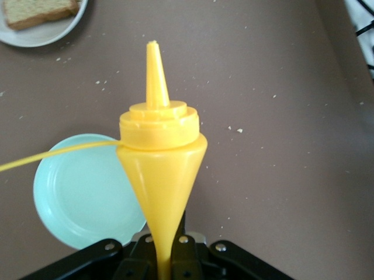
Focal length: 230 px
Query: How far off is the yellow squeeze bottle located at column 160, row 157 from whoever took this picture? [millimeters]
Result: about 98 millimeters
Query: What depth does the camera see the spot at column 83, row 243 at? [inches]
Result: about 15 inches
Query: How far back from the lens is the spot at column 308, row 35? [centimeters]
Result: about 35 centimeters
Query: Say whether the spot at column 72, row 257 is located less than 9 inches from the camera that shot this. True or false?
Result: true
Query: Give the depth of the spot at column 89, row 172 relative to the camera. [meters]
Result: about 0.38 meters
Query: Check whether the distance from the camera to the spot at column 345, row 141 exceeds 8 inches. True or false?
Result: true
